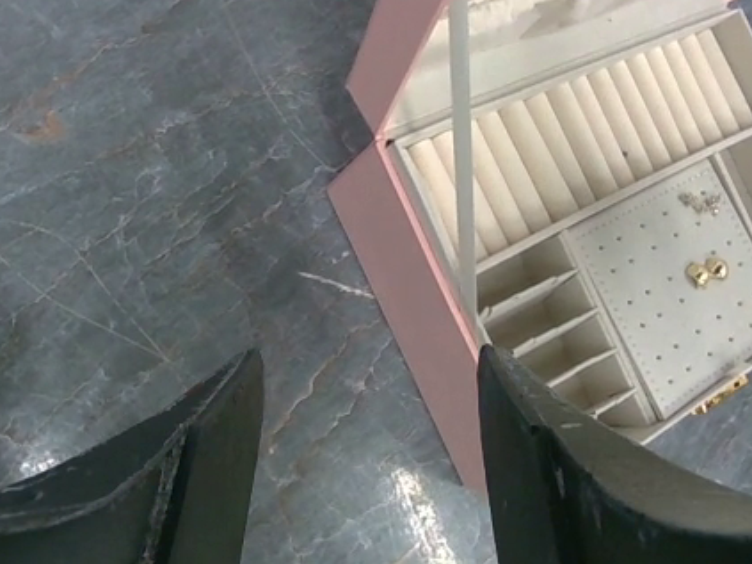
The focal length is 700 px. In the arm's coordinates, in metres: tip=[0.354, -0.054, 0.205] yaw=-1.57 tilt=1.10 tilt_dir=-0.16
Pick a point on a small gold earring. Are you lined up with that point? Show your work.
Small gold earring: pixel (697, 273)
Spot straight below the gripper: (244, 391)
Offset right in the picture ≈ 0.207 m
Offset up in the picture ≈ 0.056 m
Picture right, in the arm's axes = (cos(yaw), sin(yaw)) = (cos(-1.57), sin(-1.57)) = (0.001, -1.000)
Picture up, in the arm's axes = (-sin(yaw), cos(yaw)) = (1.000, 0.001)
Move = offset right × picture right + offset up × picture up = 0.207 × (0.001, -1.000) + 0.056 × (1.000, 0.001) = (0.056, -0.207) m
Target = tip + move = (0.354, -0.054) + (0.056, -0.207) = (0.410, -0.261) m
Distance to move = √(0.056² + (-0.207)²) = 0.214 m
Lined up (within 0.02 m)? 0.214 ≥ 0.02, so no
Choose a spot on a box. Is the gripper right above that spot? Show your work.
Box: pixel (616, 102)
Spot straight below the gripper: (244, 391)
Offset right in the picture ≈ 0.171 m
Offset up in the picture ≈ 0.143 m
Picture right, in the arm's axes = (cos(yaw), sin(yaw)) = (cos(-1.57), sin(-1.57)) = (0.001, -1.000)
Picture up, in the arm's axes = (-sin(yaw), cos(yaw)) = (1.000, 0.001)
Move = offset right × picture right + offset up × picture up = 0.171 × (0.001, -1.000) + 0.143 × (1.000, 0.001) = (0.143, -0.171) m
Target = tip + move = (0.354, -0.054) + (0.143, -0.171) = (0.497, -0.225) m
Distance to move = √(0.143² + (-0.171)²) = 0.223 m
Lined up (within 0.02 m)? 0.223 ≥ 0.02, so no
